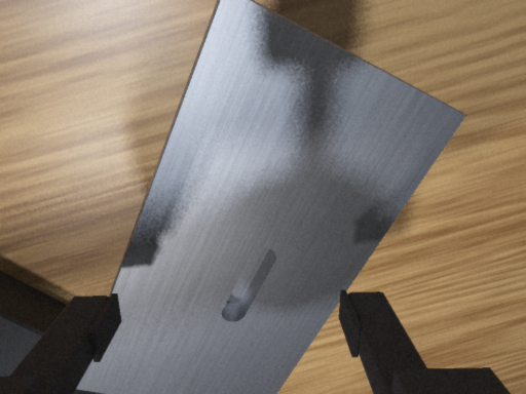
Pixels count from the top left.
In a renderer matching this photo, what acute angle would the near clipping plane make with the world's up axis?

62 degrees.

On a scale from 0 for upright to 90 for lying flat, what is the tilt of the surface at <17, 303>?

0 degrees.

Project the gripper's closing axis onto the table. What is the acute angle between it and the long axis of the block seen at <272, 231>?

65 degrees.

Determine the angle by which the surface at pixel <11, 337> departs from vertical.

90 degrees.

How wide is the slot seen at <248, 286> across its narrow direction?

1 centimetre.

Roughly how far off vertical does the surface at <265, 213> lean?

90 degrees.

